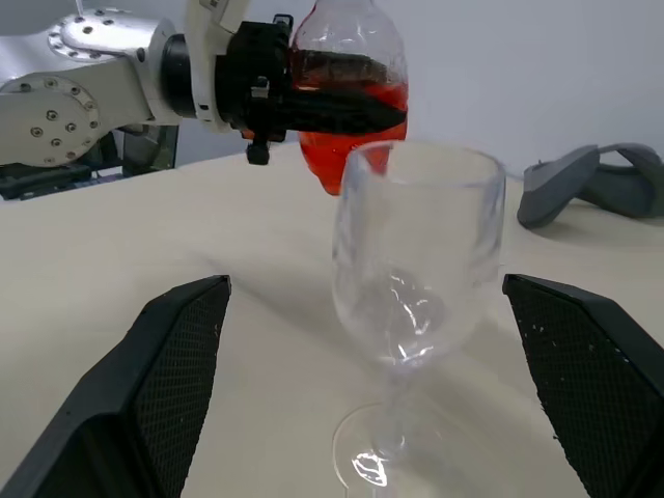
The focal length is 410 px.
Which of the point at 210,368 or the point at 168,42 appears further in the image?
the point at 168,42

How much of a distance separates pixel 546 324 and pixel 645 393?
0.086 ft

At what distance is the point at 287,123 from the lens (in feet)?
0.834

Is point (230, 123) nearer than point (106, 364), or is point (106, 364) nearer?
point (106, 364)

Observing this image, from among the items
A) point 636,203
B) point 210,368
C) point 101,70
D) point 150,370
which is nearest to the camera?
point 150,370

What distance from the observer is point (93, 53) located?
0.804 feet

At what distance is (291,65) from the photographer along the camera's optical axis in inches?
9.76

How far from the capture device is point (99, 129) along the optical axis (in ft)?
0.853

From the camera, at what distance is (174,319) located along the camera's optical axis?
72mm

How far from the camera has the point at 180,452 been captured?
70mm

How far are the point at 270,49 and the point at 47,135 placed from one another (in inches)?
5.73

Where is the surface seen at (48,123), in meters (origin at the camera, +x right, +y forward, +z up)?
(-0.167, 0.242, 0.075)

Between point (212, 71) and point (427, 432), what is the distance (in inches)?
10.39

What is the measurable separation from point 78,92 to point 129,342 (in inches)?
9.33

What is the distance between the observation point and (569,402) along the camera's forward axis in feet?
0.251

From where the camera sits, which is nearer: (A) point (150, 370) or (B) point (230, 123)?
(A) point (150, 370)

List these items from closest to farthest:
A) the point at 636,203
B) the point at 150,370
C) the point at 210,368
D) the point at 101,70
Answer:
1. the point at 150,370
2. the point at 210,368
3. the point at 101,70
4. the point at 636,203

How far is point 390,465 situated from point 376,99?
0.732ft

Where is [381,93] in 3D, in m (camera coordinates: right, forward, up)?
(0.033, 0.248, 0.095)

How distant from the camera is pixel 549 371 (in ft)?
0.275

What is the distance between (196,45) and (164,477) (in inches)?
9.07

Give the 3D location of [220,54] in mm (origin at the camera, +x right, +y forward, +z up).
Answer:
(-64, 243, 117)

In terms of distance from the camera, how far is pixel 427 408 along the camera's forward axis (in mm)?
280
